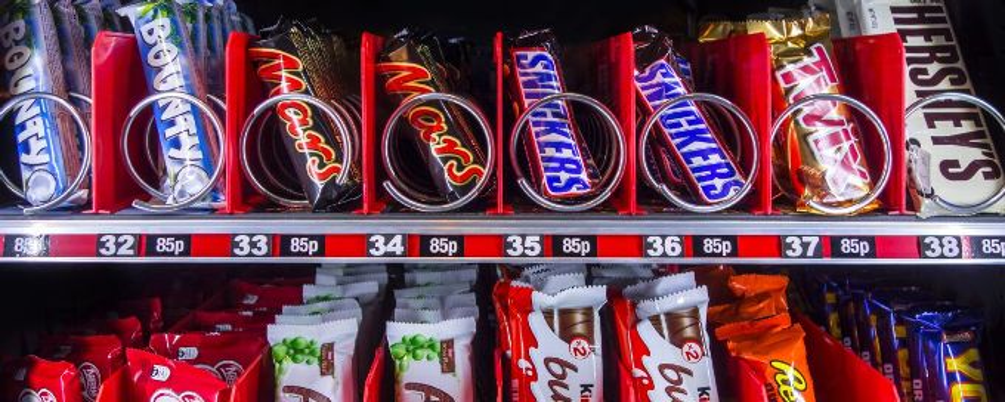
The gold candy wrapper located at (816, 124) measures 2.0 inches across.
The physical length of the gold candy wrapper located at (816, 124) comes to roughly 4.9 inches.
